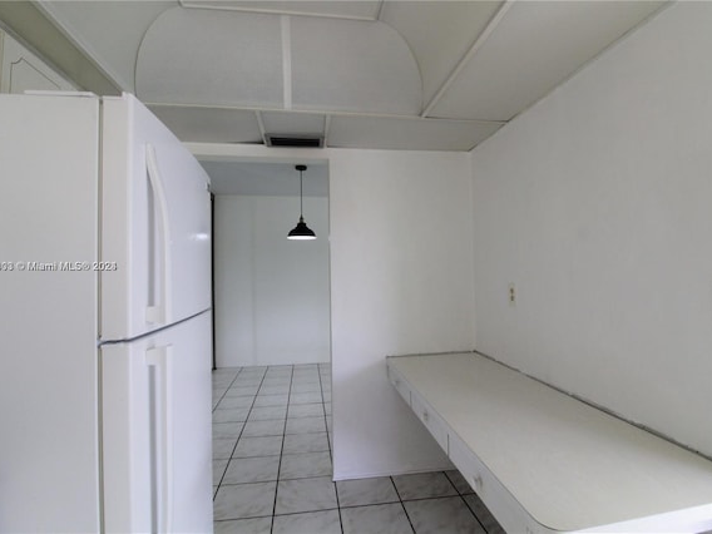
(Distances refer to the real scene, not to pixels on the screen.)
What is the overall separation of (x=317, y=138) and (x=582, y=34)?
144cm

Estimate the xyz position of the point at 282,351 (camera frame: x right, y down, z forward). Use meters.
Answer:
(-1.13, 1.30, 5.21)

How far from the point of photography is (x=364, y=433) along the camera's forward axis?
7.92 ft

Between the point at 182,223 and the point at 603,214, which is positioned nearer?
the point at 182,223

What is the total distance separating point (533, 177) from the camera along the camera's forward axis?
70.4 inches

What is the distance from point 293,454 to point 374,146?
7.96 feet

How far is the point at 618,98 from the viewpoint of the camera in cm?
128

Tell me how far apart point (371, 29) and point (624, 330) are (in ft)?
5.66

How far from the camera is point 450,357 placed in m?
2.33

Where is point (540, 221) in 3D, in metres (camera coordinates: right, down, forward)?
(0.95, -0.24, 1.74)

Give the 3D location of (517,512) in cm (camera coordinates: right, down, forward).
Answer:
(42, 64, 88)

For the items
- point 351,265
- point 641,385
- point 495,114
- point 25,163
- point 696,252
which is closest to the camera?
point 25,163

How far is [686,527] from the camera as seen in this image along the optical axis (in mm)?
833

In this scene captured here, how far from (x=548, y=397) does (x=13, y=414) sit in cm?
186

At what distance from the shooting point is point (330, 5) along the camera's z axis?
1.54 metres

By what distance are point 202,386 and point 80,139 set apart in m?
1.03

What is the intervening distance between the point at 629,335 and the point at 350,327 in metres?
1.54

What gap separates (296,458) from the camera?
262 cm

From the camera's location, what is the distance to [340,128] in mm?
2026

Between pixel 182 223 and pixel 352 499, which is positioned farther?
pixel 352 499

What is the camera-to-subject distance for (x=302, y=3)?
1.52 meters

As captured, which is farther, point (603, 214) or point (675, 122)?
point (603, 214)

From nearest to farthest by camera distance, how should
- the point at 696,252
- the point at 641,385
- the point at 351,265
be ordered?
the point at 696,252
the point at 641,385
the point at 351,265
